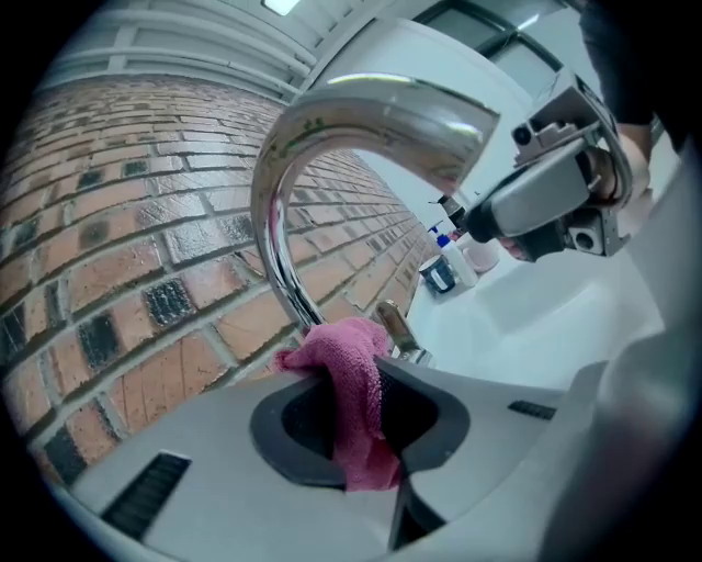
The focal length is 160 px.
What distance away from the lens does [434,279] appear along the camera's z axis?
0.401 m

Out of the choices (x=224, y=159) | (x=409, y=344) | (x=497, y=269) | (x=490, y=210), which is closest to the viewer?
(x=490, y=210)

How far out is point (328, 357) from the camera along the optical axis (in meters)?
0.085

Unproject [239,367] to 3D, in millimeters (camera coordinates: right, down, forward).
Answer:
(-106, 83, 126)

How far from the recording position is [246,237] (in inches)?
7.92

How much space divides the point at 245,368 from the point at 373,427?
0.124 m

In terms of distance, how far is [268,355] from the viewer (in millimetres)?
150

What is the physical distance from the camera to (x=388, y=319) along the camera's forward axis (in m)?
0.175

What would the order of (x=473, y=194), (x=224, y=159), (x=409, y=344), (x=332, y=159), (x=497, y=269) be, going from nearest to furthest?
(x=409, y=344), (x=224, y=159), (x=497, y=269), (x=332, y=159), (x=473, y=194)

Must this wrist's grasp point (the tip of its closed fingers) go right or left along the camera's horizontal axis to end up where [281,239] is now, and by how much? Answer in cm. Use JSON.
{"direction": "left", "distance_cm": 5.5}

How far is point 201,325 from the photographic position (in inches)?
4.74

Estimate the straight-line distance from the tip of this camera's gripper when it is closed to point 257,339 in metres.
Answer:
0.115

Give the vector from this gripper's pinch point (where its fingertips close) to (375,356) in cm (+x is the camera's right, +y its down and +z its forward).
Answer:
(0.5, -0.8, -1.9)

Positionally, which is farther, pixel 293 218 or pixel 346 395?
pixel 293 218

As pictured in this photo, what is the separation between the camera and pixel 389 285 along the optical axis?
15.15 inches

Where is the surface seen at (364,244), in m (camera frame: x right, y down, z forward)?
(0.029, -0.089, 0.415)

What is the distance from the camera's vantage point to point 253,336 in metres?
0.150

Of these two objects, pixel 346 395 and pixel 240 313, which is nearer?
pixel 346 395

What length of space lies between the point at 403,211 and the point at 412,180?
1.384 feet

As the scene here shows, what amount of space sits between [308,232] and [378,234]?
0.281m

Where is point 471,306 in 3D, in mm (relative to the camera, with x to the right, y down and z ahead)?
(252, 60, 309)

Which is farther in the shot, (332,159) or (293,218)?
(332,159)

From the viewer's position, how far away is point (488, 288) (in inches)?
11.95

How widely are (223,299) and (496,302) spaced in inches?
17.29

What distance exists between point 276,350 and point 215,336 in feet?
0.208

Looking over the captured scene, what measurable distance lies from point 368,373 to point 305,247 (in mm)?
233

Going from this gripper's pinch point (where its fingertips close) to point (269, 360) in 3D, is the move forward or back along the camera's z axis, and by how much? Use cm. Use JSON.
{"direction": "forward", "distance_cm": 3.8}
